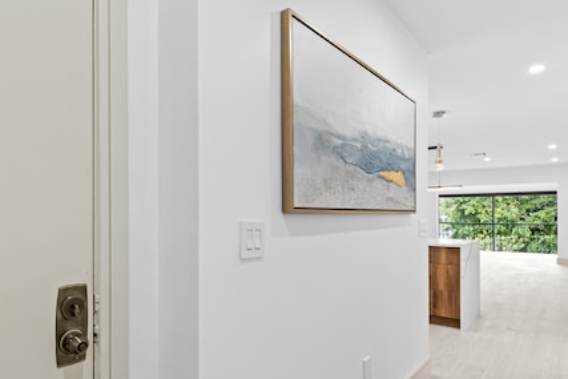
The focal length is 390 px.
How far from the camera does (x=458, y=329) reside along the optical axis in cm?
423

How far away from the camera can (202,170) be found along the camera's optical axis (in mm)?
1058

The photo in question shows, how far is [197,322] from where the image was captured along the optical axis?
3.32 ft

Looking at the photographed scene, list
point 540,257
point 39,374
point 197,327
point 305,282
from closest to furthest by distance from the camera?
1. point 39,374
2. point 197,327
3. point 305,282
4. point 540,257

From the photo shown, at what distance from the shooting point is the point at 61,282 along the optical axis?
33.6 inches

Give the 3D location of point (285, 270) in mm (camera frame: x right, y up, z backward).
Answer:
(0, -289, -1385)

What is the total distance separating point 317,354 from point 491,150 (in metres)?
7.61

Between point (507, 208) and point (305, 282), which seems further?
point (507, 208)

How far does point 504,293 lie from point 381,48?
5478 mm

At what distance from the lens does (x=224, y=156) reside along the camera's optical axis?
114cm

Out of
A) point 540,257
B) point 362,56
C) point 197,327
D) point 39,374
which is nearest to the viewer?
point 39,374

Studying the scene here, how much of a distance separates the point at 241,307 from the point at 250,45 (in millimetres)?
823

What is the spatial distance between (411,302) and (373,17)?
1.70m

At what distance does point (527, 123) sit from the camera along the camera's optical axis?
572 cm

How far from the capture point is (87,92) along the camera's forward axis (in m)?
0.93

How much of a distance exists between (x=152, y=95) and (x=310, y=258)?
838 mm

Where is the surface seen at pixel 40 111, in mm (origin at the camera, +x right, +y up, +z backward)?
(-544, 175, -836)

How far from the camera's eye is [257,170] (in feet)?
4.19

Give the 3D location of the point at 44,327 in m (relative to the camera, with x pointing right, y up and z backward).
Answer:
(-0.54, -0.31, -0.81)

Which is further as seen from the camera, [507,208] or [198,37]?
[507,208]

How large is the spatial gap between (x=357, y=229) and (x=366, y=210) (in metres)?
0.10

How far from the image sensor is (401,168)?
236 cm
